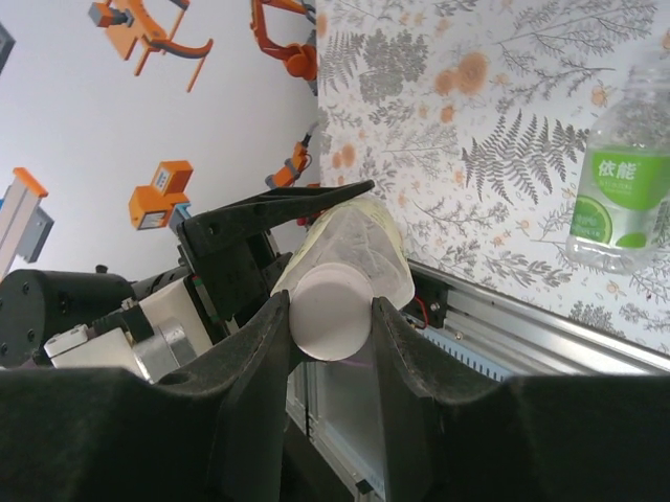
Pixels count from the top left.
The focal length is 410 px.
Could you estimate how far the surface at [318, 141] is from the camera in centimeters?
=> 88.1 cm
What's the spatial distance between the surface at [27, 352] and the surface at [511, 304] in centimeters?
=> 45.8 cm
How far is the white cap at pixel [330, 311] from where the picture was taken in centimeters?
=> 13.9 cm
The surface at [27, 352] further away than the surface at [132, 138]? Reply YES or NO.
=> NO
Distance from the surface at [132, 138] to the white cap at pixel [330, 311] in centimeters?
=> 68.2 cm
